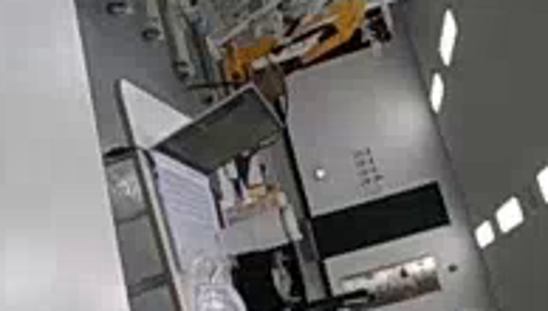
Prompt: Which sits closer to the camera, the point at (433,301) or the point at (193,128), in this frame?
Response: point at (193,128)

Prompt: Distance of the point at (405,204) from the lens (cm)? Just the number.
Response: 871

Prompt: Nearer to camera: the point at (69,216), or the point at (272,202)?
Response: point at (69,216)

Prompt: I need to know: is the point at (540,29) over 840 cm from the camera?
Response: no

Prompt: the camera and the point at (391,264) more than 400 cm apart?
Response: yes

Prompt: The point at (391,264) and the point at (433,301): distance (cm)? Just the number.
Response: 86

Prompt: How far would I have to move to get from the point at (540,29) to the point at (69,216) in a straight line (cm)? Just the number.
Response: 484

